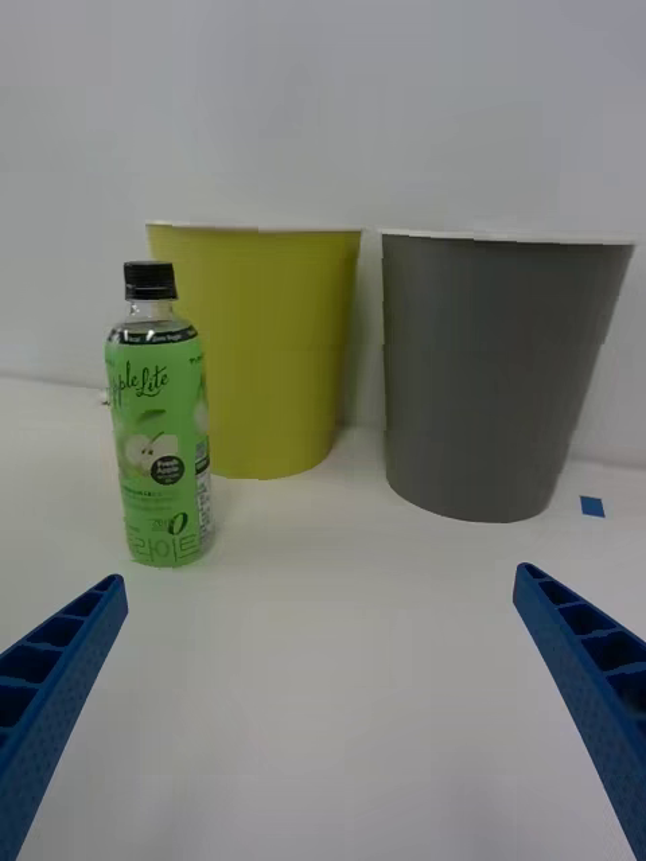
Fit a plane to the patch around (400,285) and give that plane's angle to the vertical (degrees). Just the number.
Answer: 8
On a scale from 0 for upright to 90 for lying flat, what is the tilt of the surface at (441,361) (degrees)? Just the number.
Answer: 8
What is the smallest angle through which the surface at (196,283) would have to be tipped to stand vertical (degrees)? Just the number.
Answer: 7
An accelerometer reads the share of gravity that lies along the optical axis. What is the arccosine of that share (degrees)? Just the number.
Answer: 68
